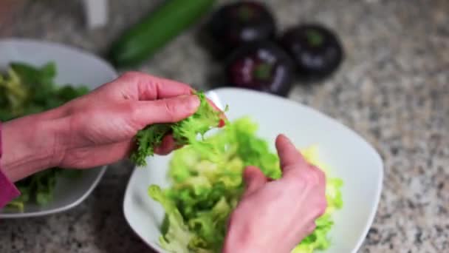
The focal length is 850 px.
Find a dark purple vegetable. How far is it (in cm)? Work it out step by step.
Pixel: (261, 68)
Opposite edges: (227, 61), (292, 75)
Apparent size = √((292 - 227)² + (75 - 61)²) = 66 px
Real size ≈ 7.5 cm
Depth = focal length · real size / apparent size = 850 · 7.5 / 66 = 96.6 cm
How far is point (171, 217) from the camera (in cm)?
79.5
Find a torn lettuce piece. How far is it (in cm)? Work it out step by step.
Pixel: (178, 132)
Opposite edges: (130, 156), (221, 112)
Apparent size = √((221 - 130)² + (156 - 112)²) = 101 px
Real size ≈ 9.0 cm
Depth = focal length · real size / apparent size = 850 · 9.0 / 101 = 75.7 cm
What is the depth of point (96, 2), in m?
1.06
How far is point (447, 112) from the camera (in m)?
0.98
